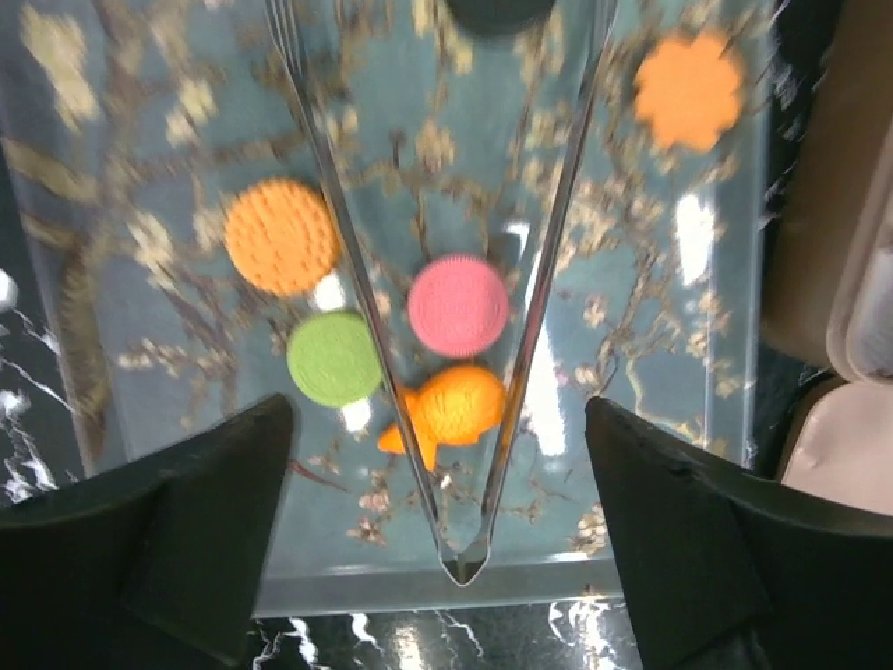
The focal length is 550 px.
Taken left-right from the claw, the orange flower located at 689,77 is located 3.8 inches right.
In the pointing direction, the distance still to close between the jaws and the orange flower located at 689,77 is 5.3 inches.
To center on the round orange cookie located at 283,247, the arm must translate left.
Straight-line range from the fingertips to the orange fish located at 461,404: 3.5 inches.
